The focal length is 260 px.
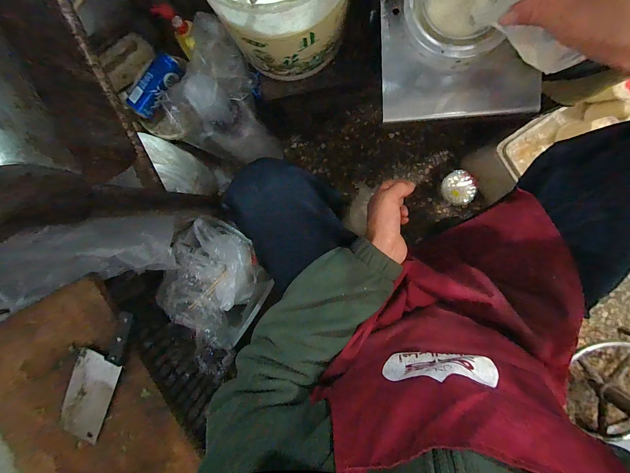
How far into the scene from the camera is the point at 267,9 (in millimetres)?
272

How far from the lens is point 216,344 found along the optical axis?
1.920 feet

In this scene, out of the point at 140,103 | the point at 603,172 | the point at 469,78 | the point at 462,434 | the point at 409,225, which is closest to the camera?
the point at 462,434

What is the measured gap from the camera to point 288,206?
0.666 metres

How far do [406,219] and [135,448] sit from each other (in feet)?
2.191

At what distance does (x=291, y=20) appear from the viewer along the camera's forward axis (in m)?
0.303

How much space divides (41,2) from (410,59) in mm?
475

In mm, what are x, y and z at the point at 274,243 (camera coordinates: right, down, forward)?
(-96, 18, 633)

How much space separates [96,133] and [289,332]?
0.349 metres

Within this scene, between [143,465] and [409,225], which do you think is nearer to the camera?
[143,465]

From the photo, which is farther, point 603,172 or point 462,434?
point 603,172

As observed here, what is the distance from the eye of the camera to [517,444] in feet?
0.658

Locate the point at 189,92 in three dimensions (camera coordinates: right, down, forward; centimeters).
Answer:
(-18.9, -21.7, 39.8)

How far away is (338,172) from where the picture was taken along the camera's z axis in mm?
872

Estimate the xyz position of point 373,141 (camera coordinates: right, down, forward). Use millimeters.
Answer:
(186, -306, 848)

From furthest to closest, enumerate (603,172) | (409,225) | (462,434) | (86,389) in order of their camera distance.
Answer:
(409,225) → (86,389) → (603,172) → (462,434)

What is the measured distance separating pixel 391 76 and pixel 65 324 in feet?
2.230

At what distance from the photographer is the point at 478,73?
310 millimetres

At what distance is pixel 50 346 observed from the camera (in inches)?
19.64

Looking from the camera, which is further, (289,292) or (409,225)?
(409,225)

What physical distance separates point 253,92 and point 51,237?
0.437 meters

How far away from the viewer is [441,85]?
0.315 metres

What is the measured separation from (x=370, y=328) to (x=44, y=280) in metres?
0.632
